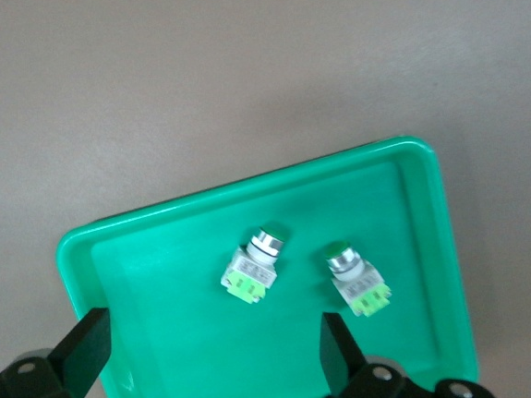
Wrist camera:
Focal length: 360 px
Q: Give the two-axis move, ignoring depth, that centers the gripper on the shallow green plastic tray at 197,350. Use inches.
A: 1.2 in to the left / 4.0 in down
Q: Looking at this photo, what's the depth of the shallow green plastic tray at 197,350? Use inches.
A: 13.6 in
